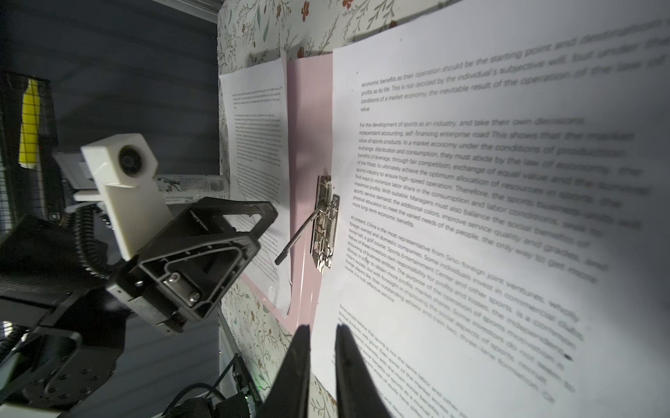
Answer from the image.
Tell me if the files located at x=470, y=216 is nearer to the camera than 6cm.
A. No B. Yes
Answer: A
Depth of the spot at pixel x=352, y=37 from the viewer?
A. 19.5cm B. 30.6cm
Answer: A
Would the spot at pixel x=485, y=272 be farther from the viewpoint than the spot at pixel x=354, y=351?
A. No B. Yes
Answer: B
